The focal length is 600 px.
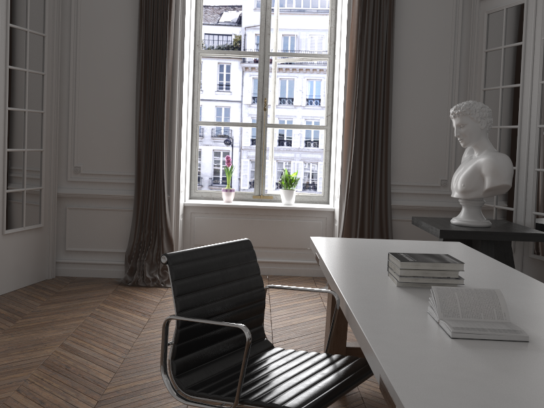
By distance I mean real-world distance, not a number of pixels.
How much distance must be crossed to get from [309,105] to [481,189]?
4.96 metres

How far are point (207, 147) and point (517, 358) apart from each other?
7.63m

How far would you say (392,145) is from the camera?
5560 mm

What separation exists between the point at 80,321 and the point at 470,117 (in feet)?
10.3

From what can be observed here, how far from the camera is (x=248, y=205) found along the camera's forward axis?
5890 mm

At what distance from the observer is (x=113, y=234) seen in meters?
5.58

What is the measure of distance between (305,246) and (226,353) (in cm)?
383

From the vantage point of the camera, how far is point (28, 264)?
5.16 metres

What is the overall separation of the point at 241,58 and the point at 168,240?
4.28m

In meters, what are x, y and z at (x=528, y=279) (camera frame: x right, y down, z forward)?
(1.11, 0.33, 2.66)

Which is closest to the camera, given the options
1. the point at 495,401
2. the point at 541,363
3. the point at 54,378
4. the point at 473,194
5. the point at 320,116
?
the point at 495,401

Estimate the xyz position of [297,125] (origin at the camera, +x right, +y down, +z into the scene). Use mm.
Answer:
(263, -811, 6175)

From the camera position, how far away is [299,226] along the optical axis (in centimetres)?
597

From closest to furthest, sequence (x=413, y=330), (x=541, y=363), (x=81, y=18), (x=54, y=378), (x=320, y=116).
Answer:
(x=541, y=363) → (x=413, y=330) → (x=54, y=378) → (x=81, y=18) → (x=320, y=116)

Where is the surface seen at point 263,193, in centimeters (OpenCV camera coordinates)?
(-9, -11, 624)

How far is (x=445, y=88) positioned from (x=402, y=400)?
4618 millimetres

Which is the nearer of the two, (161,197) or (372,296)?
(372,296)

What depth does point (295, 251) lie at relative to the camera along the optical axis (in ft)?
19.7

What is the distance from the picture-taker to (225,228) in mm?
5954

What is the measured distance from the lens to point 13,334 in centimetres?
392

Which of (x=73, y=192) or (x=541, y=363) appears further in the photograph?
(x=73, y=192)

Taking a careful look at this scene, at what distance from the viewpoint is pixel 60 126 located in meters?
5.47
